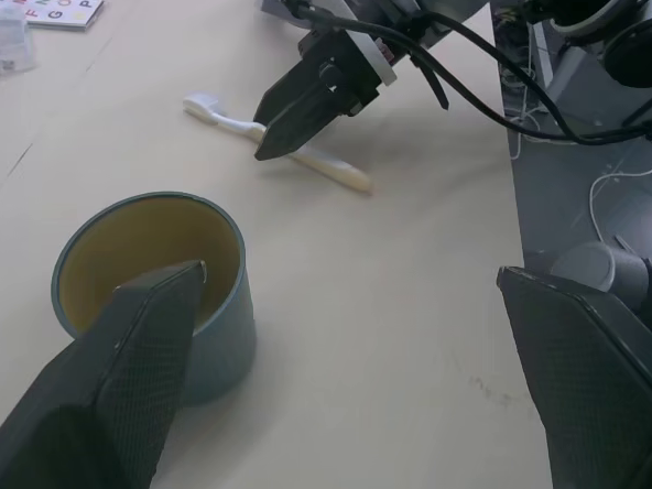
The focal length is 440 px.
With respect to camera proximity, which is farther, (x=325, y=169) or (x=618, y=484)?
(x=325, y=169)

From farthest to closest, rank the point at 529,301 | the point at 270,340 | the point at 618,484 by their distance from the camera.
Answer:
the point at 270,340 > the point at 529,301 > the point at 618,484

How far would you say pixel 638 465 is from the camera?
0.060 m

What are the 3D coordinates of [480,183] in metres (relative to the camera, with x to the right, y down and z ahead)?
(0.119, -0.047, 0.336)

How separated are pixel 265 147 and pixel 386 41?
0.108 meters

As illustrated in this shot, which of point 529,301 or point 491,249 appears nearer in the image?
point 529,301

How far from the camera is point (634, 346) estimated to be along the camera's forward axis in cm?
6.4

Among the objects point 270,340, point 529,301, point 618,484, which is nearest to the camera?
point 618,484

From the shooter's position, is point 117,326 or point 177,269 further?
point 177,269

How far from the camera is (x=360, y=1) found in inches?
11.51

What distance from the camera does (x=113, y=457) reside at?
61mm

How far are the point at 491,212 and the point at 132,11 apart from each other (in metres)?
0.432

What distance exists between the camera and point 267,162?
345 millimetres

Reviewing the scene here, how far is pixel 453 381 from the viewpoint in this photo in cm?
24.9

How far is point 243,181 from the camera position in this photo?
0.335m

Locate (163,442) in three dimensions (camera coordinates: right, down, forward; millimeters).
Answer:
(-29, 35, 76)

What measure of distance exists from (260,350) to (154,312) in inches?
7.33

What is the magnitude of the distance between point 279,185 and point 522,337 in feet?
0.851

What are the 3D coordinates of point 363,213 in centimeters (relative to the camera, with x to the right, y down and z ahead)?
(2.8, -2.3, 31.8)

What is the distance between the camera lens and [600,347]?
6.7 cm

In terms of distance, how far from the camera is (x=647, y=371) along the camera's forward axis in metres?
0.061

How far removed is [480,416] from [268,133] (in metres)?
0.226
